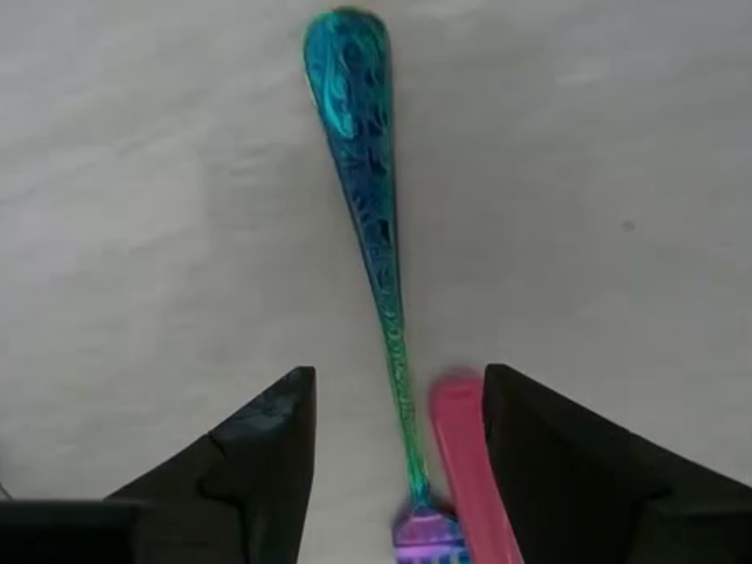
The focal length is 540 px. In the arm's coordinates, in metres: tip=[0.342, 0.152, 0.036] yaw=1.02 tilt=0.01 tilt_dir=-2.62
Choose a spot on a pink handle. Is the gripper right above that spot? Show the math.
Pink handle: at (459, 388)
Going straight down, the gripper lands at: (383, 330)
Offset right in the picture: about 0.021 m
Offset up in the picture: about -0.017 m
Picture right, in the arm's axes = (cos(yaw), sin(yaw)) = (cos(1.02), sin(1.02)) = (0.523, 0.852)
Picture up, in the arm's axes = (-sin(yaw), cos(yaw)) = (-0.852, 0.523)
Move = offset right * picture right + offset up * picture up = 0.021 * (0.523, 0.852) + (-0.017) * (-0.852, 0.523) = (0.025, 0.009) m
Target = tip + move = (0.342, 0.152) + (0.025, 0.009) = (0.367, 0.161) m
Length of the move = sqrt(0.025^2 + 0.009^2) = 0.027 m
Lined up (within 0.02 m)? 0.027 >= 0.02, so no
